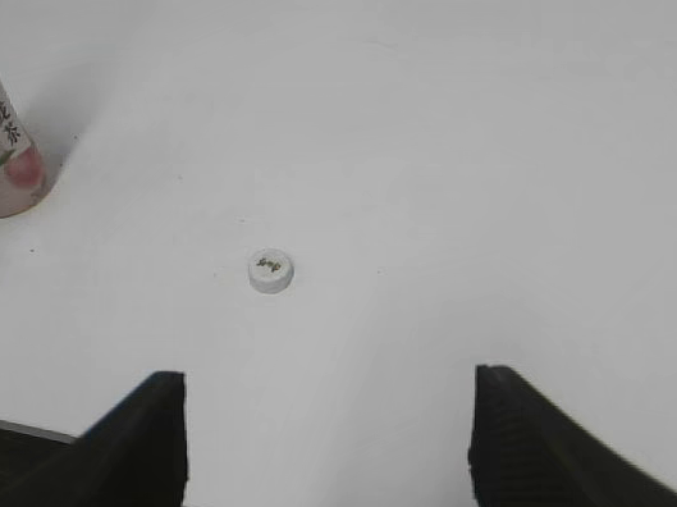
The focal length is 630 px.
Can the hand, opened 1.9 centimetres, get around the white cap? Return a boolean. false
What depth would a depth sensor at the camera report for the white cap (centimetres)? 41.5 centimetres
